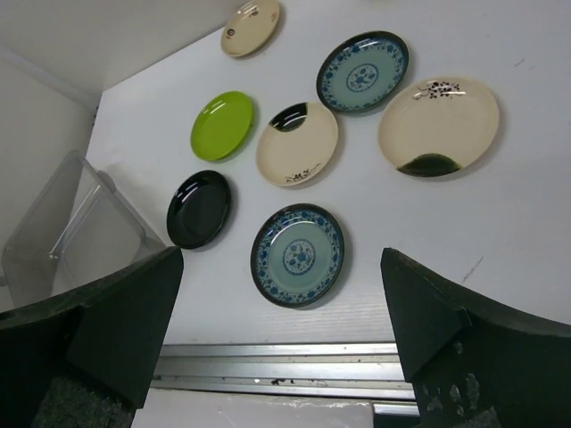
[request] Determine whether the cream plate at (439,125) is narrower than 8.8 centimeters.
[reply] no
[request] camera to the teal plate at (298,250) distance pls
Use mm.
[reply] 513 millimeters
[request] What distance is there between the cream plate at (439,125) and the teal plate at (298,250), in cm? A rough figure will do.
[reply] 26 centimeters
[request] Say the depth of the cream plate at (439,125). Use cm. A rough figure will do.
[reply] 47 centimeters
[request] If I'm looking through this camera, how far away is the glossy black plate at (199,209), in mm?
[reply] 642 millimeters
